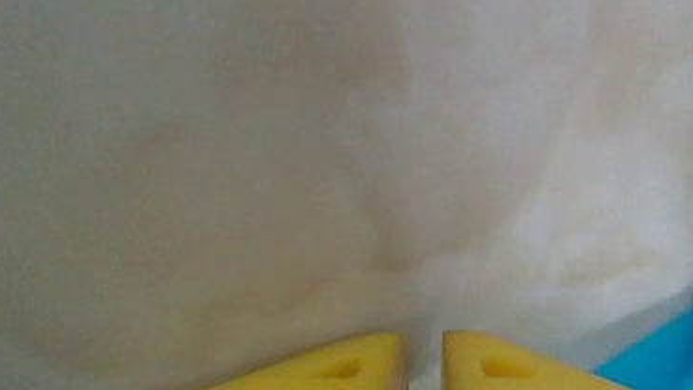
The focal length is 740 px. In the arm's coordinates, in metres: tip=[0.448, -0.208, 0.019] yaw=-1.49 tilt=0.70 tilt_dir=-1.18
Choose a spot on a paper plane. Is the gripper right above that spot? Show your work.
Paper plane: at (688, 353)
Spot straight below the gripper: (410, 358)
Error right in the picture: about 0.057 m
Error up in the picture: about -0.019 m
Picture right, in the arm's axes = (cos(yaw), sin(yaw)) = (cos(-1.49), sin(-1.49)) = (0.081, -0.997)
Picture up, in the arm's axes = (-sin(yaw), cos(yaw)) = (0.997, 0.081)
Move = error right * picture right + error up * picture up = 0.057 * (0.081, -0.997) + (-0.019) * (0.997, 0.081) = (-0.014, -0.058) m
New position = tip + move = (0.448, -0.208) + (-0.014, -0.058) = (0.434, -0.266) m
Length of the move = sqrt((-0.014)^2 + (-0.058)^2) = 0.060 m
Lined up (within 0.02 m)? 0.060 >= 0.02, so no
